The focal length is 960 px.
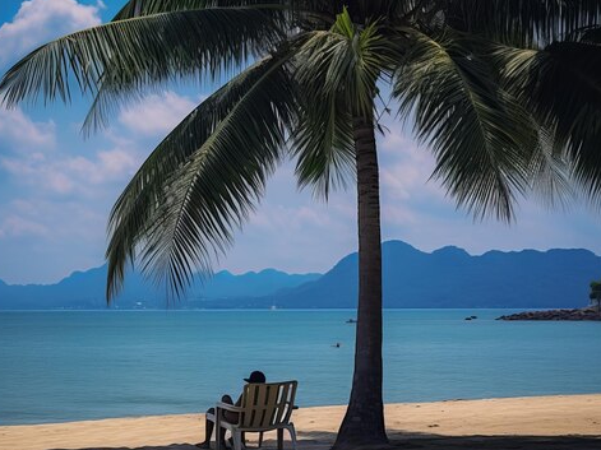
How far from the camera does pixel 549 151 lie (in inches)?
526

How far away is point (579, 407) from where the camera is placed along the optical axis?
1936 cm

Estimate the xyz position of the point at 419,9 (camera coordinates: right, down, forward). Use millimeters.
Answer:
(1439, -2616, 11618)

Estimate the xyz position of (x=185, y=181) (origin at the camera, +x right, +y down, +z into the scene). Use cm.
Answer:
(-121, -46, 1007)

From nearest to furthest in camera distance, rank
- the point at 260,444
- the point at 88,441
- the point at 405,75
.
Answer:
the point at 405,75
the point at 260,444
the point at 88,441

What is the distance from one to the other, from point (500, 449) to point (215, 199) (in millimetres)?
3990

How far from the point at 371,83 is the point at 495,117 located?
1686 mm

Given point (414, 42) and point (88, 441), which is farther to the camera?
point (88, 441)

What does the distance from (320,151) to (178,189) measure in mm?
3110

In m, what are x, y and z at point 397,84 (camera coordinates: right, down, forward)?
(1.03, -1.49, 10.20)

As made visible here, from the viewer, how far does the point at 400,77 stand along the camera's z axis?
34.0 feet

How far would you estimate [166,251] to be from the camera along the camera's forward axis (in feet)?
32.8

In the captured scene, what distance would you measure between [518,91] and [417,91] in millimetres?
1733

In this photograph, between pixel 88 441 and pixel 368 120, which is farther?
pixel 88 441

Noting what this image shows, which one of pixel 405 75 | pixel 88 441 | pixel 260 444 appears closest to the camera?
pixel 405 75

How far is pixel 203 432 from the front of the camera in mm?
16265

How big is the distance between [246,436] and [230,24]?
6.72 metres

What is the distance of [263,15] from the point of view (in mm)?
11453

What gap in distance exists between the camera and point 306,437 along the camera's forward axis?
46.8ft

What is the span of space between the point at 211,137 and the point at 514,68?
11.4 feet

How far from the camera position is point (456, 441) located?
36.9 feet

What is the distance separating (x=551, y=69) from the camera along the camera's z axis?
1051 centimetres
